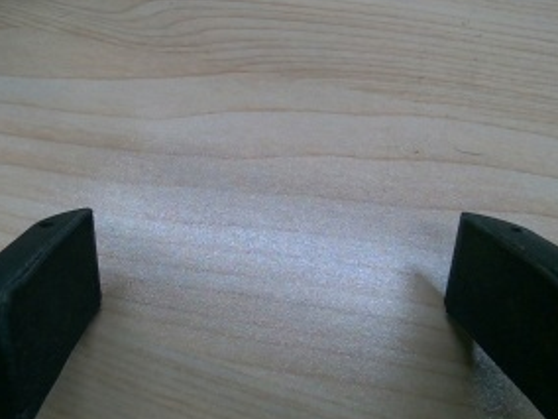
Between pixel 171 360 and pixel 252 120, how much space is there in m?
0.07

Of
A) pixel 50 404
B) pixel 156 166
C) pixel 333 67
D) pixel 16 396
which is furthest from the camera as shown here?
pixel 333 67

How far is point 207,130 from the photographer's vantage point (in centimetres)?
12.3

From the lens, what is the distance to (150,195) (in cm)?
11.1

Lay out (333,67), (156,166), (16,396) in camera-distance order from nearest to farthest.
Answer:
(16,396) → (156,166) → (333,67)

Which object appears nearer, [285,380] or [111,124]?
[285,380]

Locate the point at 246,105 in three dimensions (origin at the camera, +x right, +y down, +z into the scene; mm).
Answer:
(-10, -31, 128)

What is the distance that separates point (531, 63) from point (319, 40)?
6.9 cm

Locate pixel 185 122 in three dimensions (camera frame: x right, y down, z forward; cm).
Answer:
(-2.8, -2.5, 12.3)

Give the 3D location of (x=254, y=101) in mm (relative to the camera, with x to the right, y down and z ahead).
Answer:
(-8, -33, 129)

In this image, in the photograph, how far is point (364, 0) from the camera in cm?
15.4

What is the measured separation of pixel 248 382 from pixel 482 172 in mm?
85

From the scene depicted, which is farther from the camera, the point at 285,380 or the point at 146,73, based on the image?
the point at 146,73

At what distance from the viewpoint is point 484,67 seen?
144mm

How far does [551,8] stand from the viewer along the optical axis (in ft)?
0.53

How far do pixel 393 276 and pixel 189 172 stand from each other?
5.9 centimetres

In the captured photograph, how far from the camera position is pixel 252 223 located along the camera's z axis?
0.363 ft

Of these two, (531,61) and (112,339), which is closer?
(112,339)

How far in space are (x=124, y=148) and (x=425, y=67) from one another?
98 millimetres

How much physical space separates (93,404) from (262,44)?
0.12 meters

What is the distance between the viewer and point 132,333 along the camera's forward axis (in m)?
0.10

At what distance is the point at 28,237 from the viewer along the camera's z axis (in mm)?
70

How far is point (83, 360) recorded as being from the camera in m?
0.09
